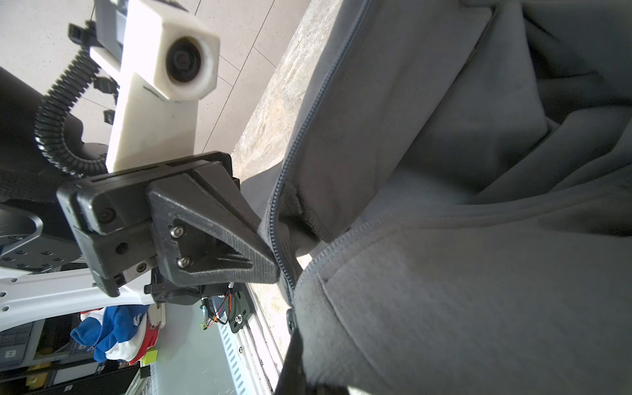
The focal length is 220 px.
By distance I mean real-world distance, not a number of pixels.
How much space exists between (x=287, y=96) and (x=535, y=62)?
0.396 metres

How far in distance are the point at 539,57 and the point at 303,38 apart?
17.03 inches

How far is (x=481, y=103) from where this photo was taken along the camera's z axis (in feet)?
0.645

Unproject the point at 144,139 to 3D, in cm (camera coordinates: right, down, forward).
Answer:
(-9.2, -3.7, 12.6)

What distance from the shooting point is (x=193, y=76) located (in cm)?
10.8

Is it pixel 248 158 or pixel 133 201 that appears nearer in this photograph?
pixel 133 201

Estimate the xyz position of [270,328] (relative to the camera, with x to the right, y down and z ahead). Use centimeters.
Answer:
(-6.3, 19.4, 38.6)

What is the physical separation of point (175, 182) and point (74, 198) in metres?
0.043

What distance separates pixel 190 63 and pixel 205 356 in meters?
0.566

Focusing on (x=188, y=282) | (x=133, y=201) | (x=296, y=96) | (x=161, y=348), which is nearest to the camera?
(x=133, y=201)

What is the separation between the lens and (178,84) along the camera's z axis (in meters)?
0.106

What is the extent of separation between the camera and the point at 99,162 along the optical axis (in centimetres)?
13.2

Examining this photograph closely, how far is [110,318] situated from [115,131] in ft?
2.242

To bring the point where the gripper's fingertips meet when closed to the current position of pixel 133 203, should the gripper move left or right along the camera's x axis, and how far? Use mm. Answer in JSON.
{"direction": "left", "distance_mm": 92}

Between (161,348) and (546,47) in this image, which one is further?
(161,348)

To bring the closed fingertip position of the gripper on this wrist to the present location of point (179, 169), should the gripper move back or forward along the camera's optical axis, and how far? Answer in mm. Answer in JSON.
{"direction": "forward", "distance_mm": 41}

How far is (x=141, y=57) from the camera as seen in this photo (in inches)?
3.79

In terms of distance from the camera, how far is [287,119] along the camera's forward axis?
18.47 inches

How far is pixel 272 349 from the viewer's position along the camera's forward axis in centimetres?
37.3

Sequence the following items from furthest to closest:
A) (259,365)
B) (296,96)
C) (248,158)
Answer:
(248,158), (296,96), (259,365)

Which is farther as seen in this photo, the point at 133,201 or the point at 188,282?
the point at 188,282

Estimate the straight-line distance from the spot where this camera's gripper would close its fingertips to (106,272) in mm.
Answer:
113

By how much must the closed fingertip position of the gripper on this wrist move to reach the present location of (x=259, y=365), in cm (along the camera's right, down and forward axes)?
(-7.9, 20.1, 28.7)

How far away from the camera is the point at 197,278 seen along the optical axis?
0.138m

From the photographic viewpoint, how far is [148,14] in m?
0.089

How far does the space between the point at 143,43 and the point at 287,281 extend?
0.116 m

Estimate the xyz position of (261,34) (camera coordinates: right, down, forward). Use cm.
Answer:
(-10.9, -39.9, 54.3)
